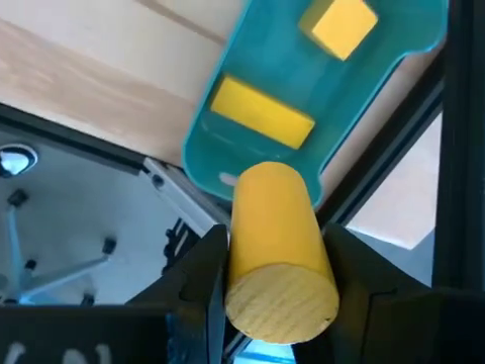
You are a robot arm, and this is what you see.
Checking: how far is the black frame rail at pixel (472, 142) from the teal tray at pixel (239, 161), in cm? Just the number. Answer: 16.1
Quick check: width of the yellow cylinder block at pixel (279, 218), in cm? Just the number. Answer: 2.6
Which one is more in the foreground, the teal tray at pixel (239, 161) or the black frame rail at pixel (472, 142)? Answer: black frame rail
